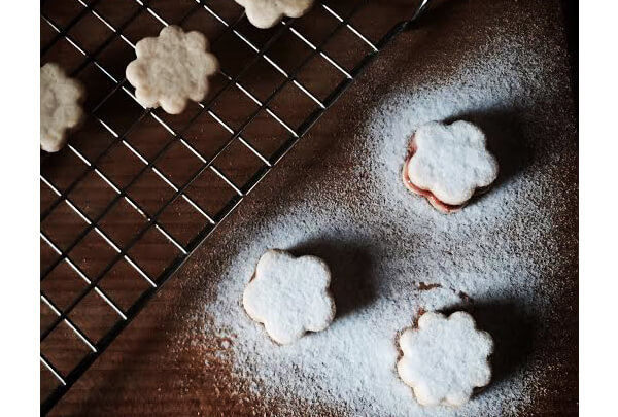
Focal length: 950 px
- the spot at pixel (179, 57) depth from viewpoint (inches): 18
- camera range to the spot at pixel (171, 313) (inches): 19
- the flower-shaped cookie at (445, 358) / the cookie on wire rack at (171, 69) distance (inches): 8
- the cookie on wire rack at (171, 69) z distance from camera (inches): 18
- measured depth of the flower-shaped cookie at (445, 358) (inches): 18
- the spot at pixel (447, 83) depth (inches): 19
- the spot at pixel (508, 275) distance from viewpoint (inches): 19
